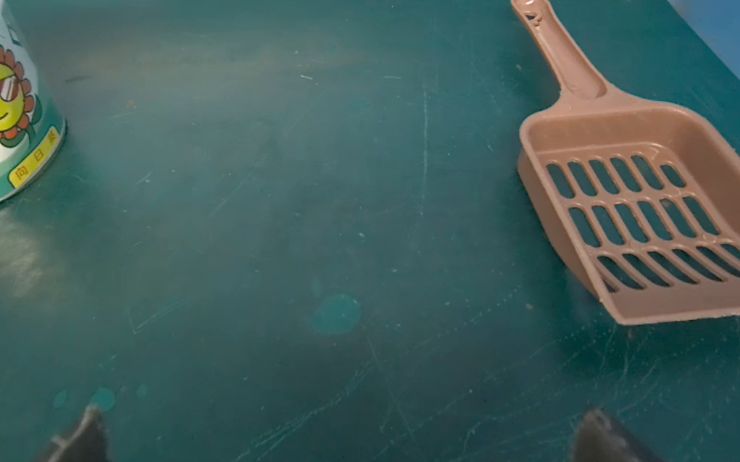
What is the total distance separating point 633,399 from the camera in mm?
191

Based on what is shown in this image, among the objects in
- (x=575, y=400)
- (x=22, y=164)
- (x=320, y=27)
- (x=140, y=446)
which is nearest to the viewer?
(x=140, y=446)

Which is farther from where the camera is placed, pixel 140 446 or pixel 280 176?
pixel 280 176

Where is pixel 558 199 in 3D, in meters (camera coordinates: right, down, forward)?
(0.077, -0.014, 0.208)

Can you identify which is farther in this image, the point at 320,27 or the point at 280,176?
the point at 320,27

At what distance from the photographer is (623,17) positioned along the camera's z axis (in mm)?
348

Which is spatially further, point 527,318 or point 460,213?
point 460,213

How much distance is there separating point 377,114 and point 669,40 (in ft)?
0.702

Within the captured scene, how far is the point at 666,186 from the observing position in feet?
0.764

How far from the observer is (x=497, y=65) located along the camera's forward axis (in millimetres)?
301

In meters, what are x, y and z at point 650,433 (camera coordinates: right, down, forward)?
(0.095, 0.063, 0.185)

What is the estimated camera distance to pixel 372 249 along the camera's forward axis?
0.219 metres

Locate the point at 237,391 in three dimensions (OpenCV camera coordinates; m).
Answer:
(-0.049, 0.053, 0.181)

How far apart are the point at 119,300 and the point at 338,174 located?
4.43 inches

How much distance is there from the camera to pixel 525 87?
0.290 meters

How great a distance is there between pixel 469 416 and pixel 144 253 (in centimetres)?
14.6

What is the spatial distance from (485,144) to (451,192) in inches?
1.55

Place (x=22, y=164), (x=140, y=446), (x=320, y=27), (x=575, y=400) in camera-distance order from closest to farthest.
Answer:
(x=140, y=446) → (x=575, y=400) → (x=22, y=164) → (x=320, y=27)

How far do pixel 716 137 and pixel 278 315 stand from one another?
20.8cm

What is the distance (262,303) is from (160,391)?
1.86 inches

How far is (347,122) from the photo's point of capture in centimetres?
26.5

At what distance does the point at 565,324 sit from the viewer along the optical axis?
20.5 cm

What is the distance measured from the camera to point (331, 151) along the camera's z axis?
0.252m
